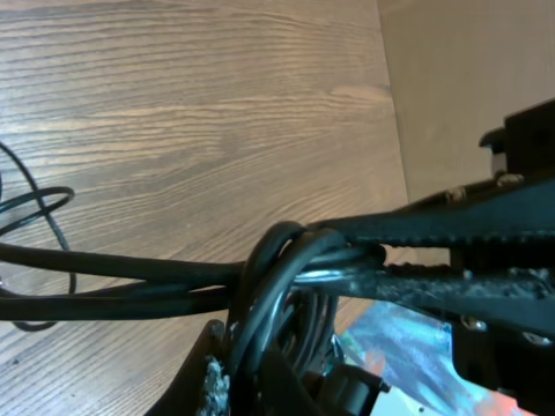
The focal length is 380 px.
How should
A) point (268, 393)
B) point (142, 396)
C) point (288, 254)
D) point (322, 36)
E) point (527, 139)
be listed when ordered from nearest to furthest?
point (268, 393)
point (288, 254)
point (527, 139)
point (142, 396)
point (322, 36)

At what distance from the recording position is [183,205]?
43.9 cm

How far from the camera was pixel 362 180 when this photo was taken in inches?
29.80

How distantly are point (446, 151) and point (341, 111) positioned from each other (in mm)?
278

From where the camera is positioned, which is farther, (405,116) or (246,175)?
(405,116)

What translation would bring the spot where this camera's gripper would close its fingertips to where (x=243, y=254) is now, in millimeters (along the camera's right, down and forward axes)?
(-38, 30, 414)

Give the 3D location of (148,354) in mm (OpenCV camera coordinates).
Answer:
(-141, 160, 398)

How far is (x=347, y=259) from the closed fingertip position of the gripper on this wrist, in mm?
34

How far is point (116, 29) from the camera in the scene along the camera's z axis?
1.257 feet

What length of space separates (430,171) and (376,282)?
84.0cm

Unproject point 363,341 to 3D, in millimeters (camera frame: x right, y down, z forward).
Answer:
(255, 399, 1145)

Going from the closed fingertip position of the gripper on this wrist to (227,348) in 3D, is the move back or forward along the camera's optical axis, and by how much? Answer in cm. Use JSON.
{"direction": "back", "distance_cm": 1.8}

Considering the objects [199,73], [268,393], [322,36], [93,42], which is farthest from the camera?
[322,36]

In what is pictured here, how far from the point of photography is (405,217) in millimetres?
98

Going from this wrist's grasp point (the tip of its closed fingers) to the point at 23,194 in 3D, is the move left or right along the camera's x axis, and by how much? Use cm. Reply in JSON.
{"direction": "left", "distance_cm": 21.5}

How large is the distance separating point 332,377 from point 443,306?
0.385 meters

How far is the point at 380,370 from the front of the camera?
1.128 m

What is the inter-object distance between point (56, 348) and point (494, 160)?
368 millimetres

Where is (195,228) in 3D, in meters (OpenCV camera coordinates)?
(-0.100, 0.025, 0.452)

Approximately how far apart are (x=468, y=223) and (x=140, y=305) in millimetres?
84

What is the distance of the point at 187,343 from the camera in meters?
0.437

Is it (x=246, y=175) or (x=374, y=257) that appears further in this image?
(x=246, y=175)

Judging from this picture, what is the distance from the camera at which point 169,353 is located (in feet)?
1.371

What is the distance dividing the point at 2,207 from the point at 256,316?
1.044 feet

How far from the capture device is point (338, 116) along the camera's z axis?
0.700m

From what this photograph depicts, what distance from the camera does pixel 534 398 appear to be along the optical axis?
135mm
